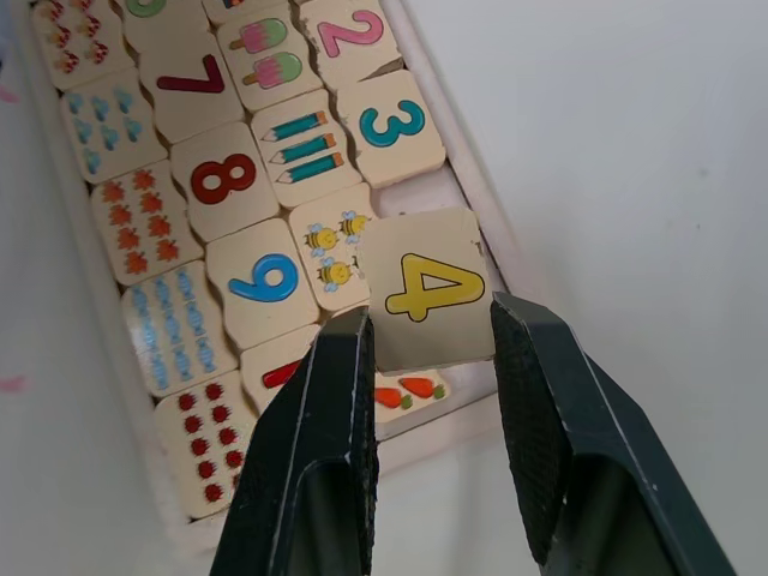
How wide does the tile at 222,177 measure? [cm] Return JSON. -> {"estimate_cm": 2.6}
how far away is the tile at 222,177 from the camera in this shot
[cm] Return JSON. -> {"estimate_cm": 14.9}
